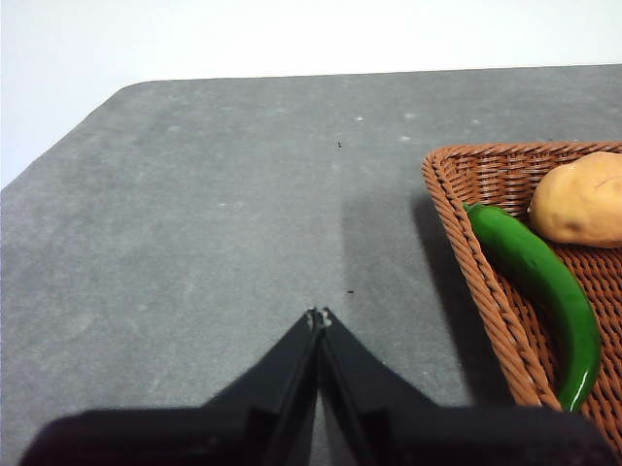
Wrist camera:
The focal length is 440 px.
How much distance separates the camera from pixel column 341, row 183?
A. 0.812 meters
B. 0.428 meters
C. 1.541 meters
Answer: B
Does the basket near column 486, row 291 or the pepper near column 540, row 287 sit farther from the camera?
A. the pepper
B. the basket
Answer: A
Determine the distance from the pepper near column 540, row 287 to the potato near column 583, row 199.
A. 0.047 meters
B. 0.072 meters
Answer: B
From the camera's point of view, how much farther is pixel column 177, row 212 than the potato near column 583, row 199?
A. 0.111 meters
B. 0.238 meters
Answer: A
